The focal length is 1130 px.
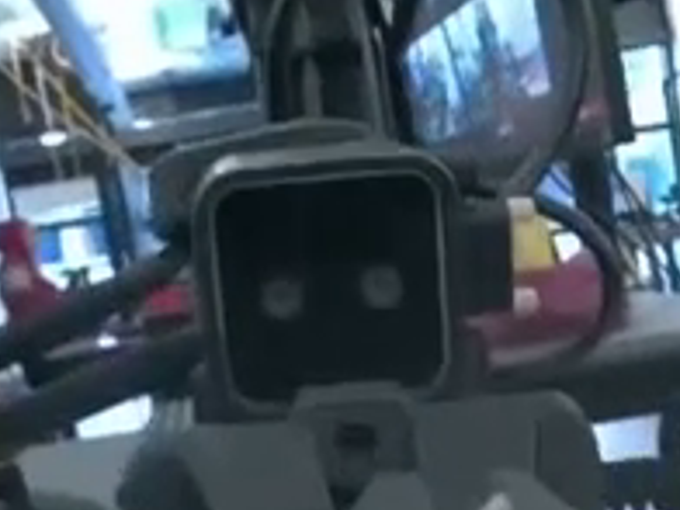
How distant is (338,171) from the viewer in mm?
212

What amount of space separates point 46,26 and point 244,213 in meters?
4.810

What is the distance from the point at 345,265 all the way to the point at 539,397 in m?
0.050

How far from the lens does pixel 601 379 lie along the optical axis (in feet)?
2.766

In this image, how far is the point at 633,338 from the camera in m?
0.880

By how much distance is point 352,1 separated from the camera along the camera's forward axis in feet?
1.234

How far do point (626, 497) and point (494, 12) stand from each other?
2.596ft

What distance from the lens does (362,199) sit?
21.3 centimetres

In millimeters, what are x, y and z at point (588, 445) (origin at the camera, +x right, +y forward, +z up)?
(40, 181, -31)

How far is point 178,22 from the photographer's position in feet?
15.935

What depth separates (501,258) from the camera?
8.93 inches

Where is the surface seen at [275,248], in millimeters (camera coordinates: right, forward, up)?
(-12, 212, 1)

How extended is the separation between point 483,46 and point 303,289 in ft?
2.590

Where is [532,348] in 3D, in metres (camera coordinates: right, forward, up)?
(0.153, 0.899, -0.076)

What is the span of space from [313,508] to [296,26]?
0.240 metres

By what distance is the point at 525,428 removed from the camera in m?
0.176

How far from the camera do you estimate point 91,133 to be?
471.3 cm
